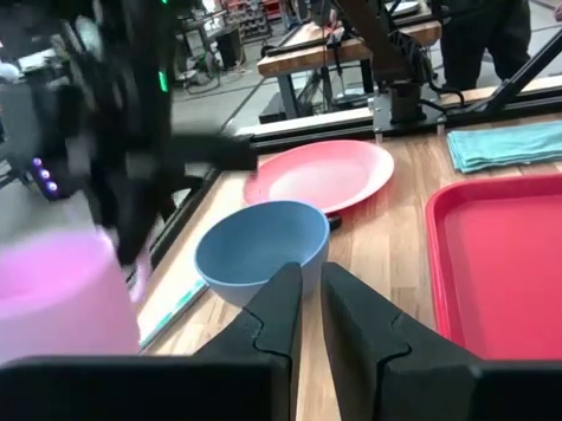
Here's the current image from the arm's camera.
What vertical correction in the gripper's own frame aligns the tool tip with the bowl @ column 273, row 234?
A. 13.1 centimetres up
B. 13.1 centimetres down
B
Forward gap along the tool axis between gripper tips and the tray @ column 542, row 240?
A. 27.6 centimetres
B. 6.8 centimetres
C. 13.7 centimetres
A
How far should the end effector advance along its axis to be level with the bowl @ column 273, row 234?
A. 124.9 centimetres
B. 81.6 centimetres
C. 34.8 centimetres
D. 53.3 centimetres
C
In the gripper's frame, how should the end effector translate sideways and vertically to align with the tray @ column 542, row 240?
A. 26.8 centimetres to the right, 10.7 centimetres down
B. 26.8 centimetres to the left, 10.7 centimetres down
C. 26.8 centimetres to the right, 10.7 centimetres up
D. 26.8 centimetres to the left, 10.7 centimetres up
A
